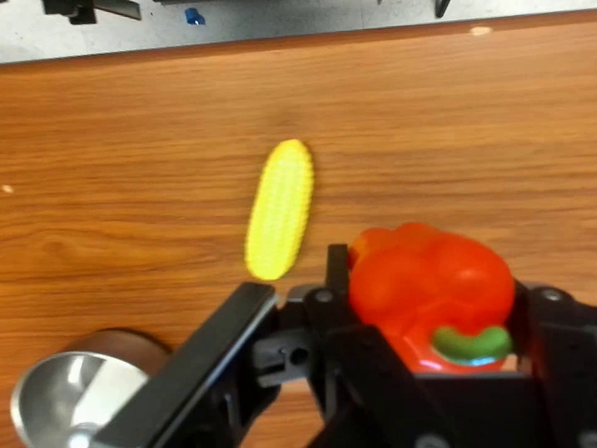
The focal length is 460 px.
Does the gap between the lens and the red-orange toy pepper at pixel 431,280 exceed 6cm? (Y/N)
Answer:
Y
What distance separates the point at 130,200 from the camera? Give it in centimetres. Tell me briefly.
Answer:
I'd estimate 30.8cm.
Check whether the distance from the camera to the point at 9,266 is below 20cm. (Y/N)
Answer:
N
